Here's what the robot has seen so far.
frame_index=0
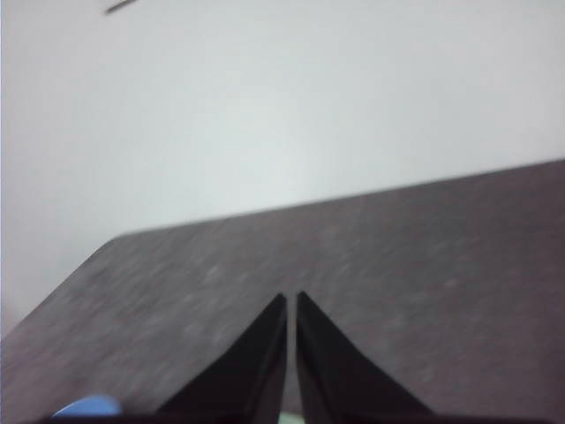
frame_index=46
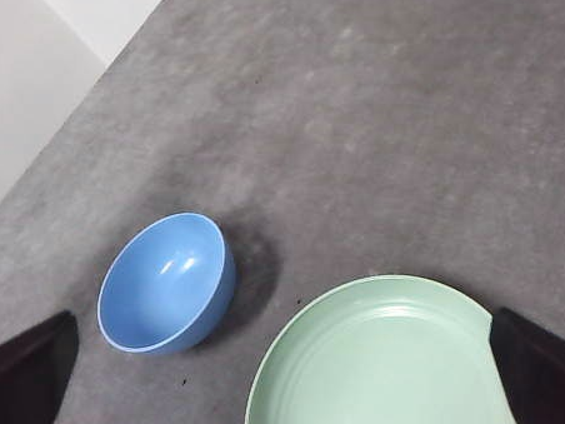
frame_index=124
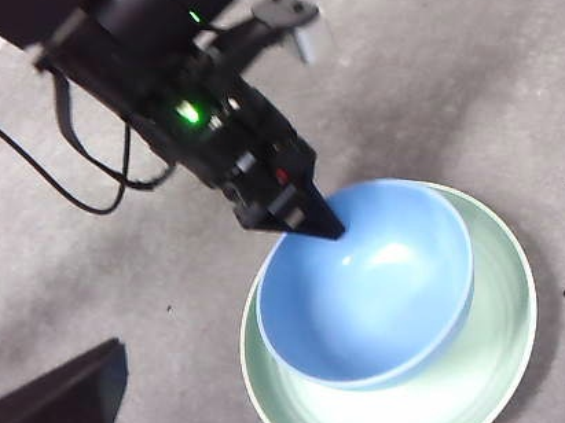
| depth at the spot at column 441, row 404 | 37.6 centimeters |
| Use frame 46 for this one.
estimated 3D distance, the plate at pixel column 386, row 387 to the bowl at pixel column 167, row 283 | 24.9 centimeters |
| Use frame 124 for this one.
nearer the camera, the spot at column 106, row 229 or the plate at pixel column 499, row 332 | The plate at pixel column 499, row 332 |
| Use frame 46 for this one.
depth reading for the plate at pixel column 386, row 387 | 40.8 centimeters |
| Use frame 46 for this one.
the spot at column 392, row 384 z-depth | 40.8 centimeters |
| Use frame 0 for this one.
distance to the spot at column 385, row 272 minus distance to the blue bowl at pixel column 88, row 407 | 10.0 centimeters |
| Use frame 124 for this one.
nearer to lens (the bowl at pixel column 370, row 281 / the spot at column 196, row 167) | The spot at column 196, row 167 |
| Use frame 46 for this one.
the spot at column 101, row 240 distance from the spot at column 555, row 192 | 48.4 centimeters |
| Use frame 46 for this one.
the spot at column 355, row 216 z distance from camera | 51.0 centimeters |
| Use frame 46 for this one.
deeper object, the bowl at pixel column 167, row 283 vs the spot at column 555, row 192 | The bowl at pixel column 167, row 283 |
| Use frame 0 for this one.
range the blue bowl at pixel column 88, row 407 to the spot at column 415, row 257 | 46.0 centimeters |
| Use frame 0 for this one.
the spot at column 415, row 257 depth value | 57.5 centimeters |
